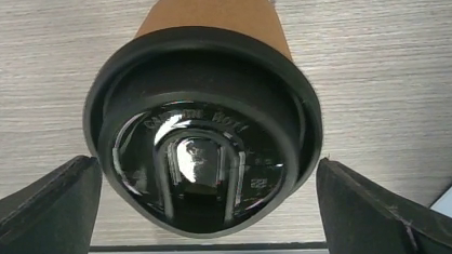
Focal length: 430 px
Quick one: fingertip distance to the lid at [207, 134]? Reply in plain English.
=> The distance separating the lid at [207, 134] from the fingertips is 0.024 meters.
